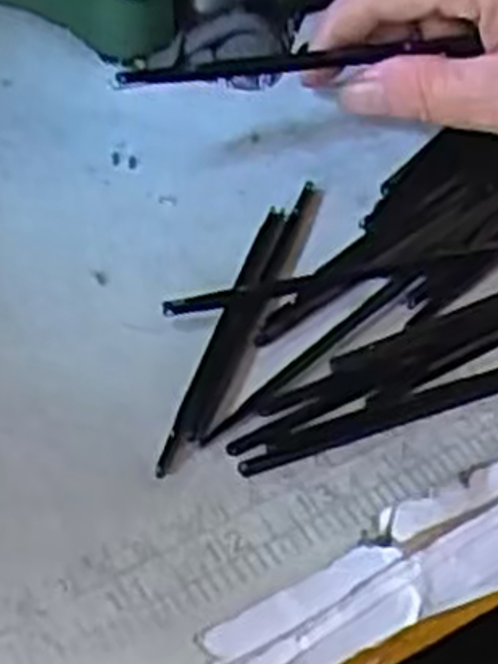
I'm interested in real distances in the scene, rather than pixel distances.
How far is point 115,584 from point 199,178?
0.14 metres

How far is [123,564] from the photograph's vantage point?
0.878ft

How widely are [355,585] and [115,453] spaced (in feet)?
0.23

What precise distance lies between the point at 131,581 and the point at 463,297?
4.88 inches

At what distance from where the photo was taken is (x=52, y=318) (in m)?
0.32

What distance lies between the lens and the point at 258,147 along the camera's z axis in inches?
14.17

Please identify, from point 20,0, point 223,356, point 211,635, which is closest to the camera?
point 211,635

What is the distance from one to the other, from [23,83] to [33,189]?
0.05 meters

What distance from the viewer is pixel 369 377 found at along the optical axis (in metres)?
0.30

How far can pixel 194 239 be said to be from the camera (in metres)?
0.34

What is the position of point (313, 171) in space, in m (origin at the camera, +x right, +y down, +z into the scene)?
(0.020, -0.049, 0.354)

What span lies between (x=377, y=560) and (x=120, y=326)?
98mm

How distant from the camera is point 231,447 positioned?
28.9 cm

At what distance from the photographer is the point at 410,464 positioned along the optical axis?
287 mm

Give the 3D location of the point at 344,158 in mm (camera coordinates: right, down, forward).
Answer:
(30, -54, 360)

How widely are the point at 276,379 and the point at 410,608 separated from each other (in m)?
0.07

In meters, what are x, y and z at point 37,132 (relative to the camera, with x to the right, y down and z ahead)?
(-0.065, -0.061, 0.362)

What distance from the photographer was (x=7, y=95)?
1.220 ft

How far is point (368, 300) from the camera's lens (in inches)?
12.51

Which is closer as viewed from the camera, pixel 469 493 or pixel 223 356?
pixel 469 493

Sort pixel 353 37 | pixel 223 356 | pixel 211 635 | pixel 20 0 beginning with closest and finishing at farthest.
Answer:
pixel 211 635 → pixel 223 356 → pixel 353 37 → pixel 20 0

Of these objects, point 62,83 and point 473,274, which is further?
point 62,83
